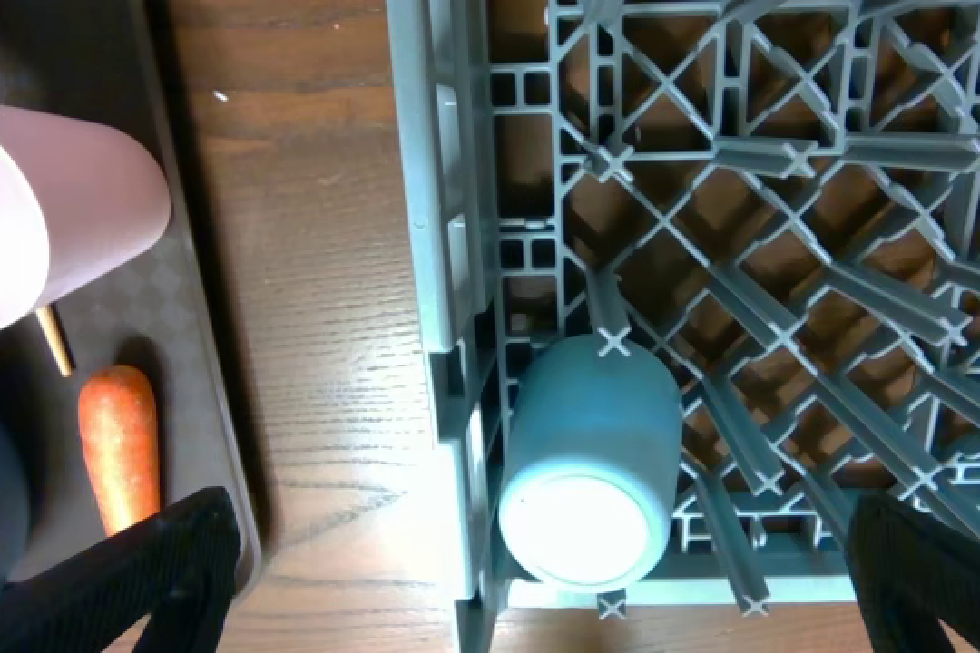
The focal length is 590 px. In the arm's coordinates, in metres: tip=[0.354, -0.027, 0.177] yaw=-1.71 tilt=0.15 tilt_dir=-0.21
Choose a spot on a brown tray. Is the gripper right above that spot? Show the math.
Brown tray: pixel (66, 60)
Going straight down, the gripper lands at: (548, 291)
Gap right in the picture ~ -0.204 m
Gap up in the picture ~ 0.098 m
Picture right, in the arm's axes = (cos(yaw), sin(yaw)) = (cos(-1.71), sin(-1.71)) = (-0.139, -0.990)
Picture up, in the arm's axes = (-sin(yaw), cos(yaw)) = (0.990, -0.139)
Move = gap right * picture right + gap up * picture up = -0.204 * (-0.139, -0.990) + 0.098 * (0.990, -0.139) = (0.125, 0.188) m
Target = tip + move = (0.354, -0.027) + (0.125, 0.188) = (0.479, 0.161) m
Length of the move = sqrt(0.125**2 + 0.188**2) = 0.226 m
Lined up (within 0.02 m)? 0.226 >= 0.02, so no
